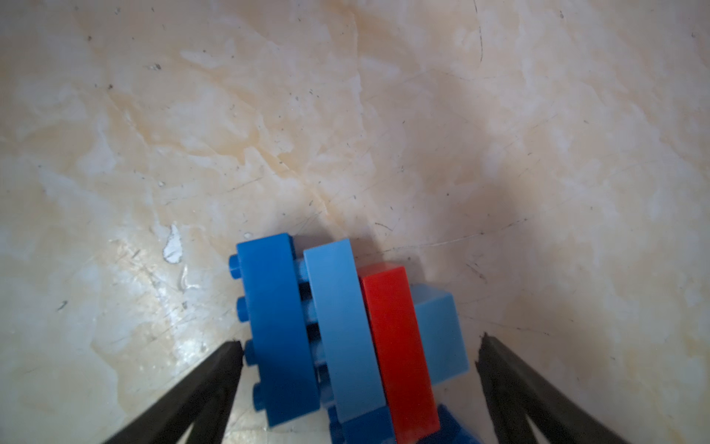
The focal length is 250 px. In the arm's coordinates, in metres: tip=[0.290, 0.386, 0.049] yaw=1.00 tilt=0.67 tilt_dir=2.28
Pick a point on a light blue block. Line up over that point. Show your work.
Light blue block: at (337, 326)
Going straight down, the gripper lands at: (356, 358)
Gap right in the picture ≈ -0.008 m
Gap up in the picture ≈ 0.011 m
Picture right, in the arm's axes = (cos(yaw), sin(yaw)) = (cos(1.00), sin(1.00)) = (0.540, 0.841)
Picture up, in the arm's axes = (-sin(yaw), cos(yaw)) = (-0.841, 0.540)
Move = gap right × picture right + gap up × picture up = -0.008 × (0.540, 0.841) + 0.011 × (-0.841, 0.540) = (-0.014, -0.001) m
Target = tip + move = (0.290, 0.386) + (-0.014, -0.001) = (0.276, 0.385) m
Distance to move = √((-0.014)² + (-0.001)²) = 0.014 m
Already lined up (within 0.02 m)? 0.014 < 0.02, so yes
